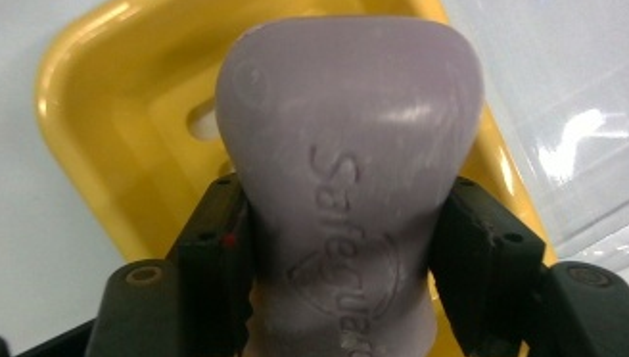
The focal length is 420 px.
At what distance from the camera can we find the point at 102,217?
90mm

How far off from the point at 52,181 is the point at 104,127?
39mm

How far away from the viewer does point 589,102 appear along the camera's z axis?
0.14 meters

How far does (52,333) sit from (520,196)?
146 millimetres

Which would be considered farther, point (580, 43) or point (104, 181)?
point (580, 43)

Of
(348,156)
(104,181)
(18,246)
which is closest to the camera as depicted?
(348,156)

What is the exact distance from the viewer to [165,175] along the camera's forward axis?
0.368 ft

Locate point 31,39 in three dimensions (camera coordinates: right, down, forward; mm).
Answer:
(-81, -40, 118)

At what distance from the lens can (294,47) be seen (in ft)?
0.24

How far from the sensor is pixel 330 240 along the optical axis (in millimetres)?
76

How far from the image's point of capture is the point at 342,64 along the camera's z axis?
0.07 metres

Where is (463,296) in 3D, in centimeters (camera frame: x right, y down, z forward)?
(2.8, 2.2, 7.8)

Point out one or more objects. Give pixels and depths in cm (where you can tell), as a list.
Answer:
- soap (348,192): 7.2 cm
- clear lid (608,144)

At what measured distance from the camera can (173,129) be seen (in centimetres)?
11.4

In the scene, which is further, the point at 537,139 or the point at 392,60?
the point at 537,139

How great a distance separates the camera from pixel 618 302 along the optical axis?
61 millimetres

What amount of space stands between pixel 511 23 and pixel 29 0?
0.468 ft

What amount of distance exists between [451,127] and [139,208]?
0.07 metres
